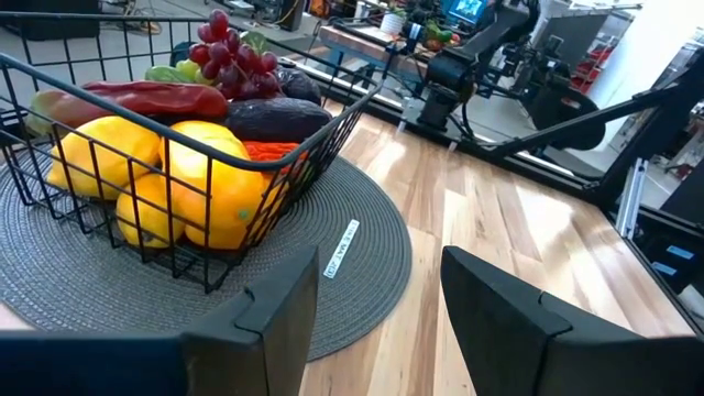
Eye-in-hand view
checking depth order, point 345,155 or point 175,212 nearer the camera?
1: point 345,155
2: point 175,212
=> 2
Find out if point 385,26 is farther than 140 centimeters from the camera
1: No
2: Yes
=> 2
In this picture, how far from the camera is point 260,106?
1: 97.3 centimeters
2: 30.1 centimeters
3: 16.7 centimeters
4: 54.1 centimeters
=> 2
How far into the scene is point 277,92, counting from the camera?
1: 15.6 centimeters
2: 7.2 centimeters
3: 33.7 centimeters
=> 3
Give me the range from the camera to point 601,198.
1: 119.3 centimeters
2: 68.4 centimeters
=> 2
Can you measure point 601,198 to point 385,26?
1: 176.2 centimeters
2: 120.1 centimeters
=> 1
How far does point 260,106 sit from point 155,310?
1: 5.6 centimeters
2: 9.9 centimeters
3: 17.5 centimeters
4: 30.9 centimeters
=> 3
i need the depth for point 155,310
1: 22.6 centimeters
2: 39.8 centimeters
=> 1
